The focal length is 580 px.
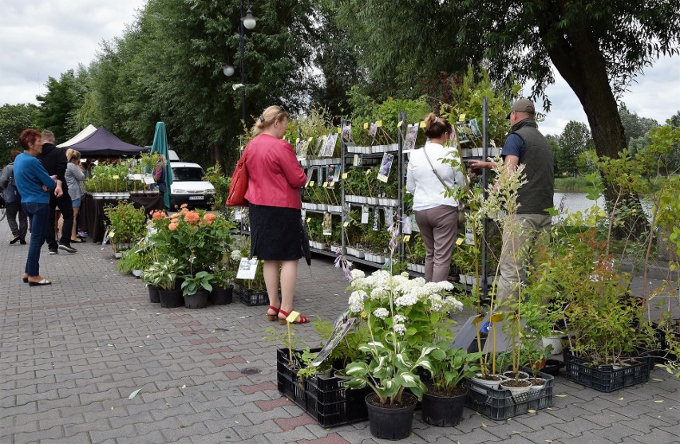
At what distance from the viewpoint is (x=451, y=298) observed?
3.61 metres

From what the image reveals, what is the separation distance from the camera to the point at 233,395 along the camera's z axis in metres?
3.92

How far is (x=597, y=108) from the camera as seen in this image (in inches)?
416

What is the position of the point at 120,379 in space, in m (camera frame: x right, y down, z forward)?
(-1.61, 1.15, 4.27)

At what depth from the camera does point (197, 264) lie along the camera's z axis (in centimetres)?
672

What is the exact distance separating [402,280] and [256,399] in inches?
49.8

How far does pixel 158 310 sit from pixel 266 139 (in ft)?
7.93

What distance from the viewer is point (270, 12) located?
24.0 m

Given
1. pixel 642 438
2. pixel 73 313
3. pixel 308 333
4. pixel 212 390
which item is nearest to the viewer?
pixel 642 438

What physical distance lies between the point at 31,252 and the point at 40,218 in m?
0.48

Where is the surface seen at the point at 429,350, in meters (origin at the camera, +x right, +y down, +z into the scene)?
(0.51, 0.73, 3.32)

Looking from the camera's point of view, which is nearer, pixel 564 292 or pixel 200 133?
pixel 564 292

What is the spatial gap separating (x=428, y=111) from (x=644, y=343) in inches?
141

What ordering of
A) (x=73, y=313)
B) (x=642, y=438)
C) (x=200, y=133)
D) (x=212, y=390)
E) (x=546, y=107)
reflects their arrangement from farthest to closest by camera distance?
(x=200, y=133), (x=546, y=107), (x=73, y=313), (x=212, y=390), (x=642, y=438)

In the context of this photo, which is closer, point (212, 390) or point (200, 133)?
point (212, 390)

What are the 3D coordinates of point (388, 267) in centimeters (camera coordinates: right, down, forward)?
(47, 44, 568)

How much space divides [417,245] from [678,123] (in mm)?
3279

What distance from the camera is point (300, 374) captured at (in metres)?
3.60

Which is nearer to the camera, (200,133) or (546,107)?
(546,107)

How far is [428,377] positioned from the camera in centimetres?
362

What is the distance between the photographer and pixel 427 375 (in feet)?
11.9

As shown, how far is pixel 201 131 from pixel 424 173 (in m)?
23.4

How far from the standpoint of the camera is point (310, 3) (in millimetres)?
25875
